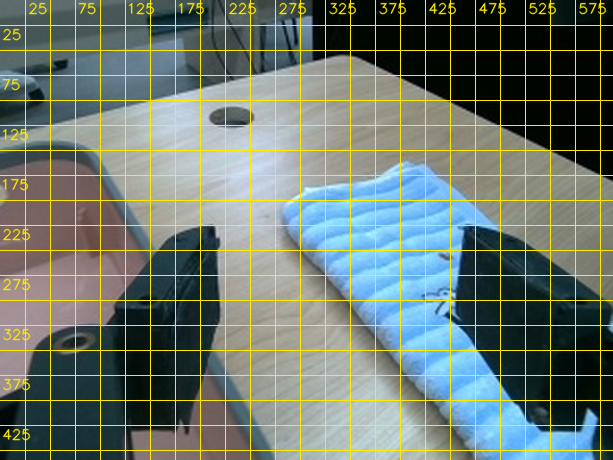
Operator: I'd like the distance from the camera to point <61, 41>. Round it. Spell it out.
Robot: One hundred twenty-three centimetres
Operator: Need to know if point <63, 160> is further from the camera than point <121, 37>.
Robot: No
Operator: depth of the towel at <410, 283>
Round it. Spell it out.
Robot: Twenty-eight centimetres
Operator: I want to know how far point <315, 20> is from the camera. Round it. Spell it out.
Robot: One hundred forty-six centimetres
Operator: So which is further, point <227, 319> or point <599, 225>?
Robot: Point <599, 225>
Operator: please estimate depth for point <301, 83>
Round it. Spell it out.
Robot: Fifty-six centimetres
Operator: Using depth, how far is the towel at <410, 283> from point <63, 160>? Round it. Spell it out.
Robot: Twenty-three centimetres
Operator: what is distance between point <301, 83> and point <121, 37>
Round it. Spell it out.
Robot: One hundred three centimetres
